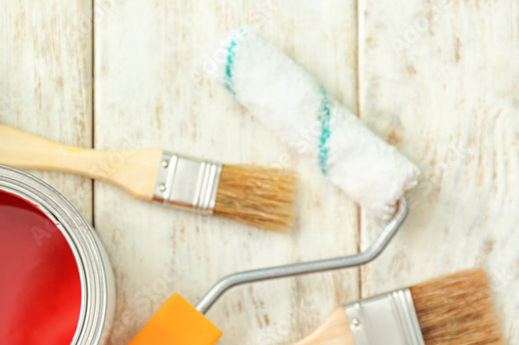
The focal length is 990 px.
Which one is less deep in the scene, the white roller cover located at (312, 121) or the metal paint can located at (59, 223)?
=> That's the metal paint can.
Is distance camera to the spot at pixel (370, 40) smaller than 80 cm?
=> Yes.
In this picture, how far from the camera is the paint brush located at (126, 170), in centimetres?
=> The depth is 47.1 cm.
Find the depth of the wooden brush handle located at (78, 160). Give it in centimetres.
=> The depth is 47.1 cm.
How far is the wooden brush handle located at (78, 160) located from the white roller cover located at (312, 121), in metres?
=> Roughly 0.112 m.
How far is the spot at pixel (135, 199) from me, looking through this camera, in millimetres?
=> The camera is 478 mm from the spot at pixel (135, 199).
